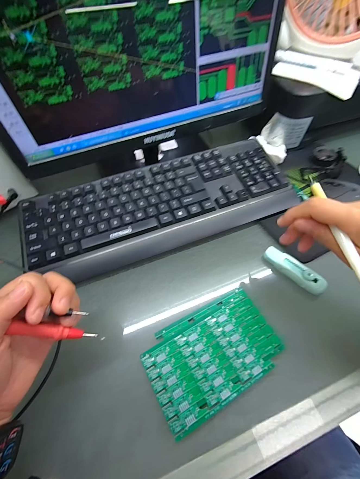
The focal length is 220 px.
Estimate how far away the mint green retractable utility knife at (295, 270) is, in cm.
30.7
